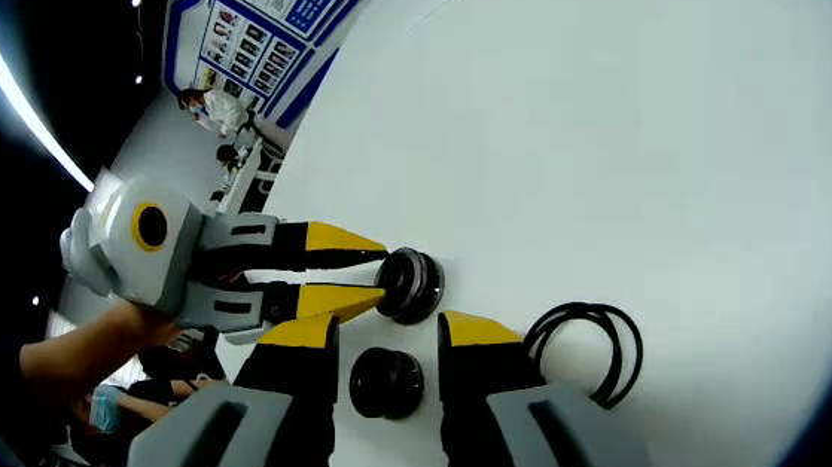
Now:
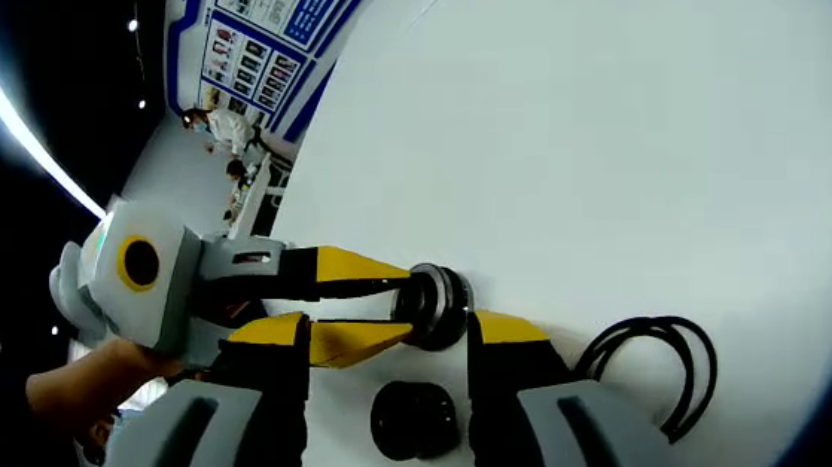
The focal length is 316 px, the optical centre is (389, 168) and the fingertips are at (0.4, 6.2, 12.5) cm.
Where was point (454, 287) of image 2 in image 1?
[429, 270]
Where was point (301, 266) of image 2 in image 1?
[292, 238]
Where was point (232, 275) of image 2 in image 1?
[231, 245]
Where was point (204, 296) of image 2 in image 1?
[203, 264]
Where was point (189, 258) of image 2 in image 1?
[192, 229]
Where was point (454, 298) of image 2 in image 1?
[427, 279]
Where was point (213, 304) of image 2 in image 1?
[211, 271]
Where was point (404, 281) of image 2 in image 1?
[382, 254]
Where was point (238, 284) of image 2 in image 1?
[235, 253]
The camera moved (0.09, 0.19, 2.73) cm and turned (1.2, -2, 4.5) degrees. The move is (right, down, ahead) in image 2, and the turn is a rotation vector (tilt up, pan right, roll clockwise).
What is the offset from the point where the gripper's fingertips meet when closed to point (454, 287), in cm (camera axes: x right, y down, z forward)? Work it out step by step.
In image 1: (429, 270)
Lens distortion: too large to triangulate
Depth ≈ 13.1 cm
Right of the camera ≈ 2.9 cm
Down from the camera ≈ 5.3 cm
From the fingertips = (right, down, depth) - fingertips = (2.9, 5.3, 13.1) - (0.4, 6.2, 12.5) = (2.5, -0.9, 0.6) cm
Would closing now pinch that exact spot? maybe
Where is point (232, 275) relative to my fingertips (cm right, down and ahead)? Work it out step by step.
In image 1: (231, 245)
Lens distortion: too large to triangulate
Depth ≈ 15.1 cm
Right of the camera ≈ -8.5 cm
Down from the camera ≈ 5.9 cm
From the fingertips = (right, down, depth) - fingertips = (-8.5, 5.9, 15.1) - (0.4, 6.2, 12.5) = (-8.9, -0.3, 2.6) cm
Would closing now pinch that exact spot? no
